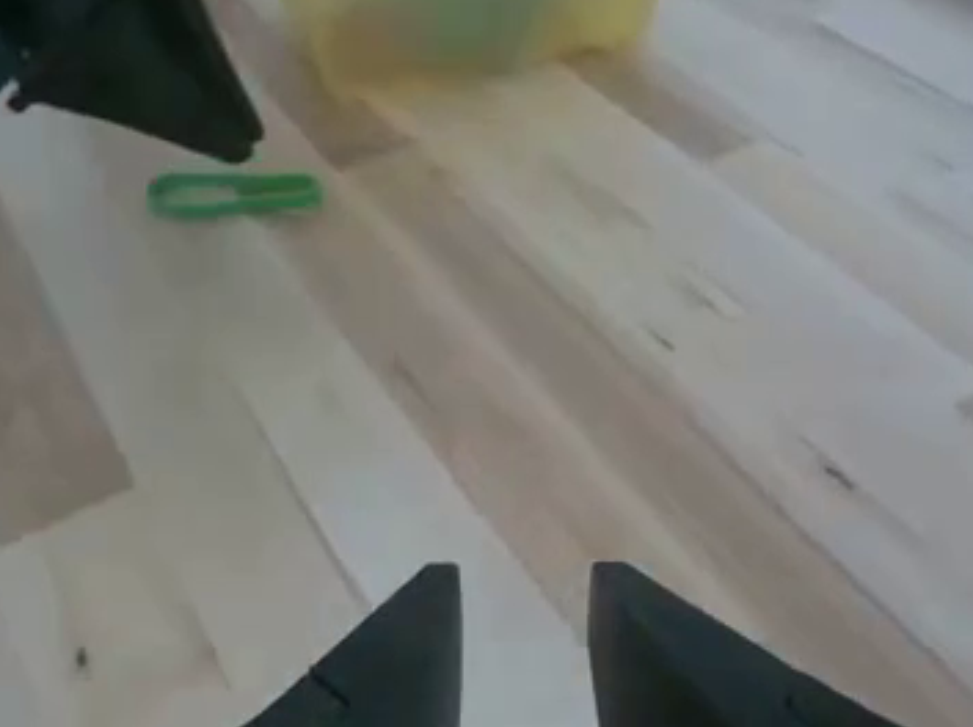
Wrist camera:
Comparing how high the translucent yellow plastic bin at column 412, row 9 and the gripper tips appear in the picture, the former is higher.
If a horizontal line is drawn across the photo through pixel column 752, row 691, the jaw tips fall above it.
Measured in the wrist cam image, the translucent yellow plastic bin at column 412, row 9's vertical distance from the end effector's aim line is 0.098 m up.
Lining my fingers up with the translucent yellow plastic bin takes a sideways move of 0.024 m to the left.
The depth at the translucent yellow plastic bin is 0.398 m.
